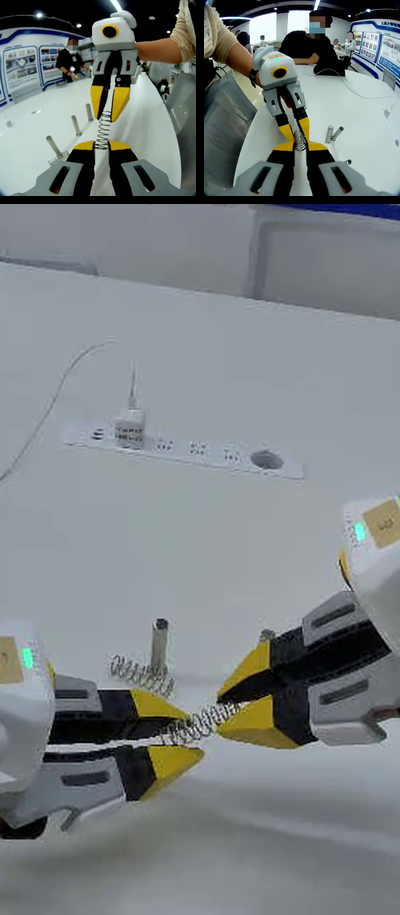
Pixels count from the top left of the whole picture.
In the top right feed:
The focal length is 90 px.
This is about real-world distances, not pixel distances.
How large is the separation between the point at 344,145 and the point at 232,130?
0.333m

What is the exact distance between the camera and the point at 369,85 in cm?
50.1

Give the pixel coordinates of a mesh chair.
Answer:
(222, 130)

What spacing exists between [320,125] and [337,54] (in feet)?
6.874

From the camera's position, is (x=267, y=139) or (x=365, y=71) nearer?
(x=267, y=139)

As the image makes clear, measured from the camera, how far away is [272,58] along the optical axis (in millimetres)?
132

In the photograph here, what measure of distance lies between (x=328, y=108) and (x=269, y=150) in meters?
0.237

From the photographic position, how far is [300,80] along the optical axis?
17.66 inches

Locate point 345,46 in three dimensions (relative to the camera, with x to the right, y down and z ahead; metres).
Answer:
(1.188, -1.411, 1.833)

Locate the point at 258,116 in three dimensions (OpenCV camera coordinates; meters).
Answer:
(-0.145, 0.061, 0.254)

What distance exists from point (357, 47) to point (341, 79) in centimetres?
376.6

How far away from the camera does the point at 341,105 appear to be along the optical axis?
0.321m

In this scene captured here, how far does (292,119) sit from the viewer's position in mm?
257

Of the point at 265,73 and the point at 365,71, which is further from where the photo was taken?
the point at 365,71

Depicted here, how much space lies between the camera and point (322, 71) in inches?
20.19

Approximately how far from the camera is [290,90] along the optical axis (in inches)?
7.12

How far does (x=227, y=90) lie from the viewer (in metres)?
0.185

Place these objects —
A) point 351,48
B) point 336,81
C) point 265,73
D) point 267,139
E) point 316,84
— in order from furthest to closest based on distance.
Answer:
point 351,48
point 336,81
point 316,84
point 267,139
point 265,73
